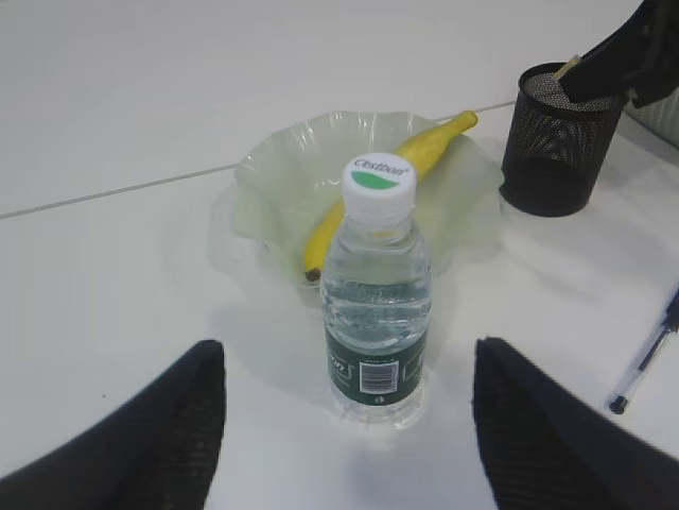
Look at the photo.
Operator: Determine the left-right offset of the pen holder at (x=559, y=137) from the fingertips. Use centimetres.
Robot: I'd say 16.6 cm to the right.
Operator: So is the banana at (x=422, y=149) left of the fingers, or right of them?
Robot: Right, as far as I can tell.
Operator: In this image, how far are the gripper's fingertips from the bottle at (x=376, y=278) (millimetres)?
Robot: 126 mm away.
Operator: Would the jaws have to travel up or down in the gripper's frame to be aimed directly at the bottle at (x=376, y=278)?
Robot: The gripper should go down.
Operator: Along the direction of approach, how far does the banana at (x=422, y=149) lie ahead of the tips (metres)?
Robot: The banana at (x=422, y=149) is 0.338 m ahead.
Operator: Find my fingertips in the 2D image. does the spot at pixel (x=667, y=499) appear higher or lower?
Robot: In the 2D image, the spot at pixel (x=667, y=499) appears lower than the fingertips.
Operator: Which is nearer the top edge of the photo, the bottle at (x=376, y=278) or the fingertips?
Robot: The bottle at (x=376, y=278) is closer to the top edge than the fingertips.
